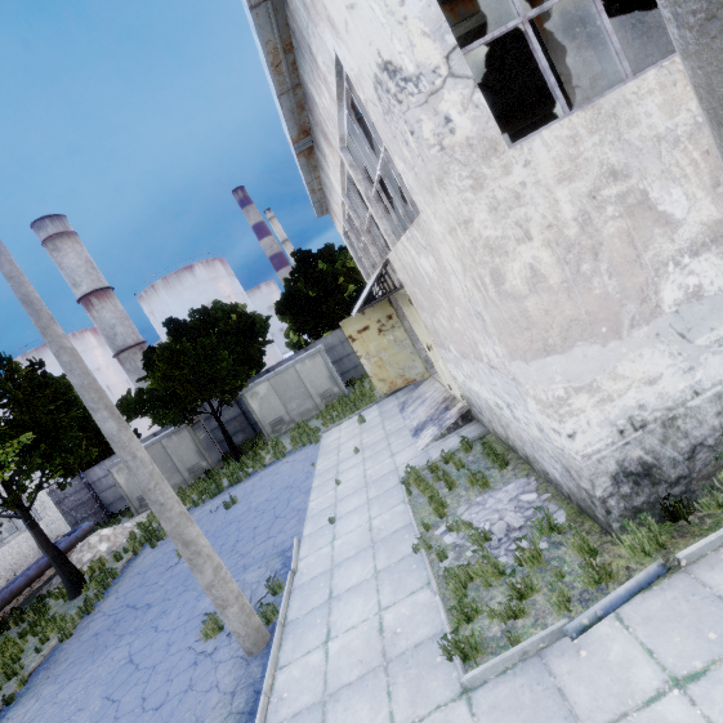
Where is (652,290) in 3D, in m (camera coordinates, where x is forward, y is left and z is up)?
(5.18, -3.77, 0.92)

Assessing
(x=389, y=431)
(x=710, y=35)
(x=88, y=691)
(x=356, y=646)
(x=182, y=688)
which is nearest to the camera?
(x=710, y=35)

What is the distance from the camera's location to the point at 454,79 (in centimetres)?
477

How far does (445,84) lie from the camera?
478 cm

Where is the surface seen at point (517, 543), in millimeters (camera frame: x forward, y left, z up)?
(6195, -2347, -2714)

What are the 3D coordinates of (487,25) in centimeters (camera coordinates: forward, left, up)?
(1221, -390, 1033)

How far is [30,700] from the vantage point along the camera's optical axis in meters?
10.9

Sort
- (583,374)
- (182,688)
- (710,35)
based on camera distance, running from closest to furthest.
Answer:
(710,35)
(583,374)
(182,688)

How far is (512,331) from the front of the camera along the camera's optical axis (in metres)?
5.19

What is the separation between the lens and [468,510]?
8.24 m

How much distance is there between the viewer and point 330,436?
18911 mm

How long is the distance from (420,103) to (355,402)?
16914mm

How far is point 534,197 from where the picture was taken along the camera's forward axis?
16.3 ft

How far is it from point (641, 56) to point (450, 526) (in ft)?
79.7

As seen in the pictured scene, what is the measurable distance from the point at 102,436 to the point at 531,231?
34655mm

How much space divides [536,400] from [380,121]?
4467 mm

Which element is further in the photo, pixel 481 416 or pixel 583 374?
pixel 481 416

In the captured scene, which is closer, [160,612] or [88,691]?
[88,691]

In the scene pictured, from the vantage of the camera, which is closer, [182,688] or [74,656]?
[182,688]

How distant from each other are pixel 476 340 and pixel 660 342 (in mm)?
2675

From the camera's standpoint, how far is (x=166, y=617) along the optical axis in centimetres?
1107

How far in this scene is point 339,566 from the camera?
351 inches

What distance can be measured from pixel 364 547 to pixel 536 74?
72.6 ft
